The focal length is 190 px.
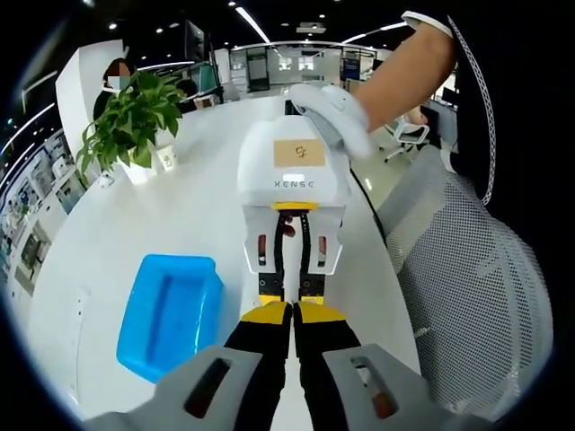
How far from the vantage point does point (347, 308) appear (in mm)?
208

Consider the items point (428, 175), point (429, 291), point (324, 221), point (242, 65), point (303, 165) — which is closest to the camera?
point (303, 165)

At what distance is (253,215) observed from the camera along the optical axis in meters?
0.154

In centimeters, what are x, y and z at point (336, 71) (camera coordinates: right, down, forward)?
(135.2, -427.6, 426.8)

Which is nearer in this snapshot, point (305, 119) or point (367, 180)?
point (305, 119)

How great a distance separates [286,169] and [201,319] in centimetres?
17.6

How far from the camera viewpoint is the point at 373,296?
0.706 ft

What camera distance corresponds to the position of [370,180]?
1667 millimetres

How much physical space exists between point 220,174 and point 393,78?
1.390 ft

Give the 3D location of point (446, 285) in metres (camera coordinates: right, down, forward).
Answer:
(0.204, 0.090, 0.174)

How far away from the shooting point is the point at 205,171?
0.470 m

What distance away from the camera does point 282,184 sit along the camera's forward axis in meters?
0.088

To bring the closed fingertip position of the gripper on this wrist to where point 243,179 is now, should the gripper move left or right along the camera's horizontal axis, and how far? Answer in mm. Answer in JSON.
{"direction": "left", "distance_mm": 28}

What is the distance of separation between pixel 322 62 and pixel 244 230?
603.1 centimetres

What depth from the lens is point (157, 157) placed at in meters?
0.454

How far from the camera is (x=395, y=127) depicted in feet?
5.403

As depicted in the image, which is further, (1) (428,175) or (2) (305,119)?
(1) (428,175)

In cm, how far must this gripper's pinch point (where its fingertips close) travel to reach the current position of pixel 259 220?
7.4

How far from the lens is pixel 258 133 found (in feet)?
0.314

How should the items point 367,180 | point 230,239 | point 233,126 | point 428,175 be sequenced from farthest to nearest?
1. point 367,180
2. point 233,126
3. point 230,239
4. point 428,175

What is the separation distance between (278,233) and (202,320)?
127mm

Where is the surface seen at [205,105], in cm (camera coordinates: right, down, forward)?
(-124.7, -162.5, 222.9)

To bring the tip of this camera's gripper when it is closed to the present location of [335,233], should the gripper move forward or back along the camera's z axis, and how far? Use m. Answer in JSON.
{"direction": "forward", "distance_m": 0.040}

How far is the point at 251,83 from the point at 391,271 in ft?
21.067

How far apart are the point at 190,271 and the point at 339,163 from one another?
0.230 m

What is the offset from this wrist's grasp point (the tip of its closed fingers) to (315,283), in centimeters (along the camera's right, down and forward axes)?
(1.9, 0.1, 4.4)

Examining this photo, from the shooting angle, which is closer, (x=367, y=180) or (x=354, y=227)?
(x=354, y=227)
